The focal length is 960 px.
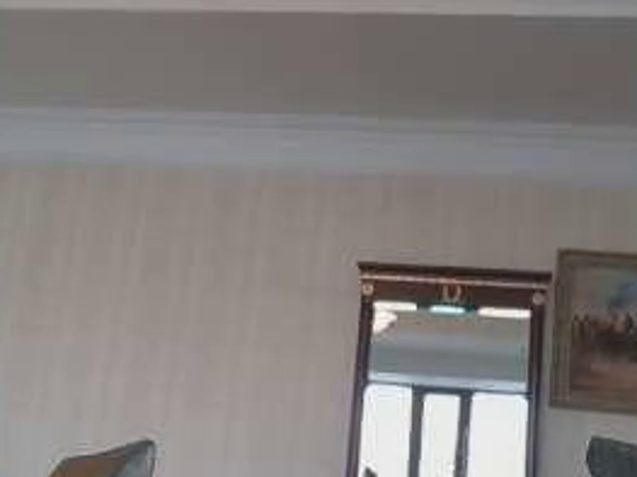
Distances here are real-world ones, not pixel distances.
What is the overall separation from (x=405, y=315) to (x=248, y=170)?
0.862 m

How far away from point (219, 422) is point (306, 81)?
1.322 m

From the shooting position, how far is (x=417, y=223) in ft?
12.070

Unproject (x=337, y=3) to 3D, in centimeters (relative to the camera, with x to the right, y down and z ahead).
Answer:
(5.9, -71.7, 291.8)

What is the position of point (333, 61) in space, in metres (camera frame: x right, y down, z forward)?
(0.049, -0.604, 3.272)

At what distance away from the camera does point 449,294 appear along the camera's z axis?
358.4 cm

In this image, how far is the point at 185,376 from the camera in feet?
12.143

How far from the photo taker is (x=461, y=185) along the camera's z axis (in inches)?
144.91

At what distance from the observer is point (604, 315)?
349.0 cm

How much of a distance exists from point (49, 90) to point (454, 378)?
1.930m

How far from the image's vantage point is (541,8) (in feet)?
9.274

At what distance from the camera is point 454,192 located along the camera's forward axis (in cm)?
368.0

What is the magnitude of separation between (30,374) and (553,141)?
224.2cm

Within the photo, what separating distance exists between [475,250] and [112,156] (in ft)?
5.017

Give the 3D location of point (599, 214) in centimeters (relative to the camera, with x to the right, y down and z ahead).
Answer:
(104.8, -9.1, 356.6)

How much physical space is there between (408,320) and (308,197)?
2.056 ft

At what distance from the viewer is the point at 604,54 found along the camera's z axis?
3052 millimetres

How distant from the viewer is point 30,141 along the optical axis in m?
4.021
